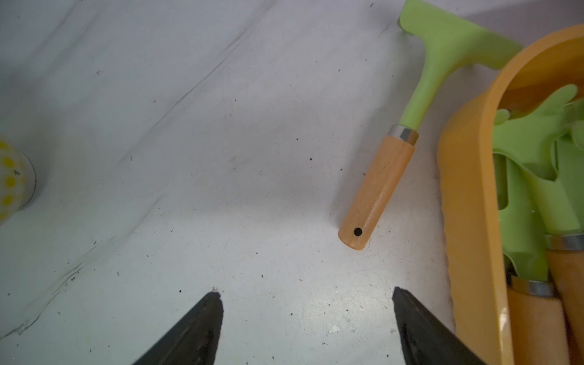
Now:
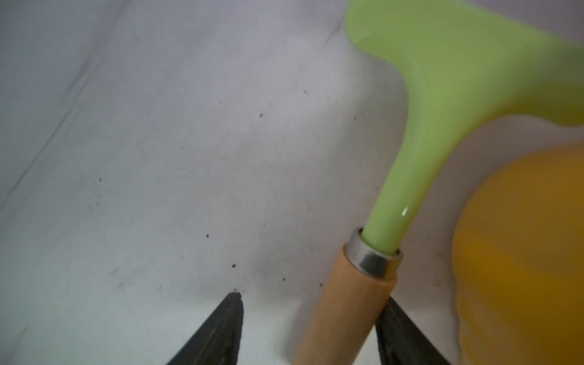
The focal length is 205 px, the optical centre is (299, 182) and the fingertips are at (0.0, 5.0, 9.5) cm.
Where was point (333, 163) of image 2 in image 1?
[377, 100]
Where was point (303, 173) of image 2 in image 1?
[359, 105]
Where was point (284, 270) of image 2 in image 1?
[342, 163]
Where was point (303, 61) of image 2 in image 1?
[366, 43]
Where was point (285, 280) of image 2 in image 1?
[342, 170]
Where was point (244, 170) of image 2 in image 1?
[325, 101]
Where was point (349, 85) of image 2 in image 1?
[390, 58]
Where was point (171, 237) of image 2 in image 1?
[274, 139]
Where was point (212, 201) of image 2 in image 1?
[303, 118]
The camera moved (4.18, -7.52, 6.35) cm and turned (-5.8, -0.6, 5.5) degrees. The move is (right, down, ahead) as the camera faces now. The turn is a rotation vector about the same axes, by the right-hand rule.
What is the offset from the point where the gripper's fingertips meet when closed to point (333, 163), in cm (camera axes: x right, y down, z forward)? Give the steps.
In image 1: (377, 100)
Lens distortion: small, but non-square pixels can throw off triangulation
Estimated depth ≈ 9.1 cm
Right of the camera = (x - centre x) * depth / focal length = (333 - 299) * 9.1 / 205 = 1.5 cm
Down from the camera = (y - centre y) * depth / focal length = (163 - 182) * 9.1 / 205 = -0.8 cm
Offset = (right, down, depth) - fingertips = (1.5, -0.8, 9.1) - (0.0, 5.0, 9.5) = (1.5, -5.8, -0.4) cm
Between the fingers? no
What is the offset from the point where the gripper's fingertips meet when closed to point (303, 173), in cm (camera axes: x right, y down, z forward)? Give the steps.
In image 1: (359, 105)
Lens distortion: small, but non-square pixels can throw off triangulation
Estimated depth ≈ 9.3 cm
Right of the camera = (x - centre x) * depth / focal length = (303 - 299) * 9.3 / 205 = 0.2 cm
Down from the camera = (y - centre y) * depth / focal length = (173 - 182) * 9.3 / 205 = -0.4 cm
Offset = (right, down, depth) - fingertips = (0.2, -0.4, 9.3) - (0.0, 5.0, 9.5) = (0.2, -5.4, -0.2) cm
Between the fingers? no
